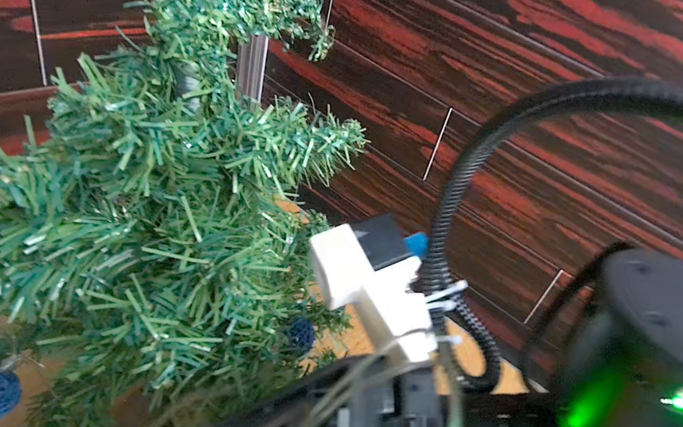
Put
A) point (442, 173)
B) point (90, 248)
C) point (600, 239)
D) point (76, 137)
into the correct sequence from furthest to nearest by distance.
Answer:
1. point (442, 173)
2. point (600, 239)
3. point (90, 248)
4. point (76, 137)

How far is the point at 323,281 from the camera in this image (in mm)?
193

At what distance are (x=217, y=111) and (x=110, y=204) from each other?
66mm

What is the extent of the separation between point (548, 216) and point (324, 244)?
1.335ft

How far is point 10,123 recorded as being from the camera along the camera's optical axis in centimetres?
51.7

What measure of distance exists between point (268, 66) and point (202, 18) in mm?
535

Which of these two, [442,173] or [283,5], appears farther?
[442,173]

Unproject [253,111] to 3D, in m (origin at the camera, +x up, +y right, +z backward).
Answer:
(0.048, -0.042, -0.216)

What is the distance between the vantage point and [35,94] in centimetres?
51.8

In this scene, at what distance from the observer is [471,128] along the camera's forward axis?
0.517m

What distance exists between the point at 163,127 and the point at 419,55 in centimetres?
41.6

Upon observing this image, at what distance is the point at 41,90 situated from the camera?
520mm

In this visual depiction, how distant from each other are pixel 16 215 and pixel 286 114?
12.4 centimetres

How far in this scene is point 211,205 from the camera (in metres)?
0.219

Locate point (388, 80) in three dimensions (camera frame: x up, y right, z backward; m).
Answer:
(0.176, 0.071, -0.572)

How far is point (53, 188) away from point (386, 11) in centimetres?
45.7

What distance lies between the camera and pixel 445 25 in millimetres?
493

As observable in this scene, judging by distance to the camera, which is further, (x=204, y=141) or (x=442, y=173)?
(x=442, y=173)

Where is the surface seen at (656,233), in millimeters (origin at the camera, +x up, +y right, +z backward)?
(-21, 364, -421)

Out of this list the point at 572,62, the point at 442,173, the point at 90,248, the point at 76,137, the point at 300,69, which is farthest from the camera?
the point at 300,69

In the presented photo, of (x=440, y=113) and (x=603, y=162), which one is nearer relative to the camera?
(x=603, y=162)

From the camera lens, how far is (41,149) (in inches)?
7.80

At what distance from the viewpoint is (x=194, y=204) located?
0.216m
